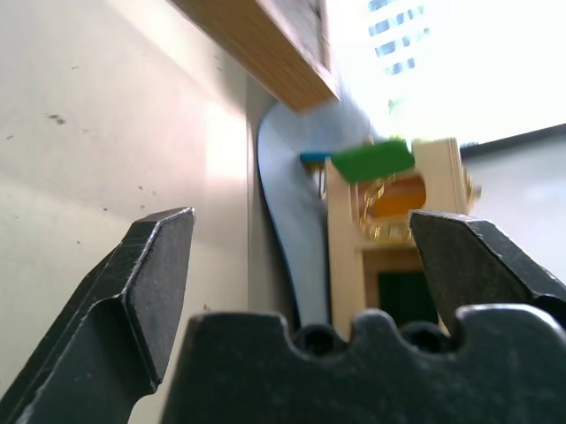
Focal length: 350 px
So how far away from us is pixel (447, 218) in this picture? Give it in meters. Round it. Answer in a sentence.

The depth is 0.08 m.

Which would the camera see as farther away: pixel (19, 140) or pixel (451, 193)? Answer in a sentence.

I'd go with pixel (451, 193).

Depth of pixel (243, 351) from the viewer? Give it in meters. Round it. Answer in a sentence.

Pixel (243, 351) sits about 0.05 m away.

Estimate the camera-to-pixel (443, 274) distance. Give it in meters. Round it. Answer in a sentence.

The camera is 0.09 m from pixel (443, 274).

